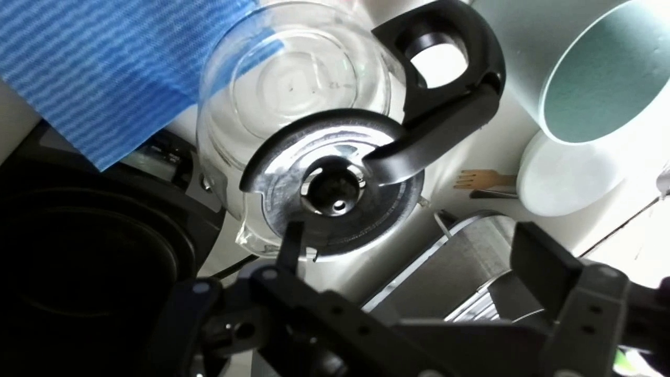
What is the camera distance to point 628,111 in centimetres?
24.8

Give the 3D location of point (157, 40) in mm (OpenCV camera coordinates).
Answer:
(-128, -108, 274)

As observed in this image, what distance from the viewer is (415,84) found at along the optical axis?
8.63 inches

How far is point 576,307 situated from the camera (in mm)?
92

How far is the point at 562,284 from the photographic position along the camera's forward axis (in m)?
0.12

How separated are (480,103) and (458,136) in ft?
0.07

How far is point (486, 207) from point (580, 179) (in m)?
0.11

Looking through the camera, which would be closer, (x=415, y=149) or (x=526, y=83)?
(x=415, y=149)

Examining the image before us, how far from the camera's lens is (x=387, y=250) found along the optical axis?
453 mm

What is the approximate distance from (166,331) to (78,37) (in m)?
0.26

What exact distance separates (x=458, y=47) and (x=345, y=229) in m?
0.14

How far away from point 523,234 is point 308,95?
21.8cm

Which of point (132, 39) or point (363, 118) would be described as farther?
point (132, 39)

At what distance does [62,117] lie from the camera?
26.5cm

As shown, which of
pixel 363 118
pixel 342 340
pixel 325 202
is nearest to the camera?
pixel 342 340

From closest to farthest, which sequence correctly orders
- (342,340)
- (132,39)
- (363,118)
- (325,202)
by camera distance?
(342,340), (363,118), (325,202), (132,39)

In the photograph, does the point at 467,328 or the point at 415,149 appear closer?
the point at 467,328

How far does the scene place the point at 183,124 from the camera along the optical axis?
0.32 m

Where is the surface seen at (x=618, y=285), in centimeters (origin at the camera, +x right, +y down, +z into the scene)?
(7.9, 2.6, 10.8)

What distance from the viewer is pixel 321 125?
0.608ft

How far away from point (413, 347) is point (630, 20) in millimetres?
263

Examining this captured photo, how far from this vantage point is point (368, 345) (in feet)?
0.26

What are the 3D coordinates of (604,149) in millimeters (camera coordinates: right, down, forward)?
(293, -46, 423)
